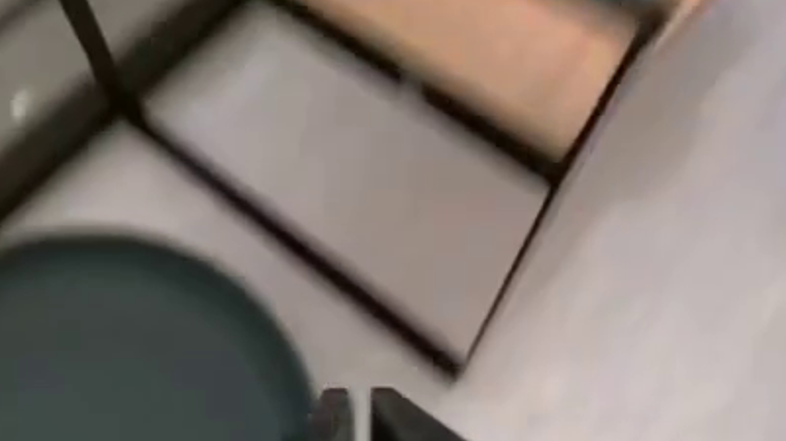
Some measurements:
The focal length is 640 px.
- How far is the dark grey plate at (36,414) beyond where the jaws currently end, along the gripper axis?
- Approx. 12.7 centimeters.
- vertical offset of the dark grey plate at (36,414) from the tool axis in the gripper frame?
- The gripper should go 7.4 centimeters down.
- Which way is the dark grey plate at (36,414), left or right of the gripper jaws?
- Left, as far as I can tell.
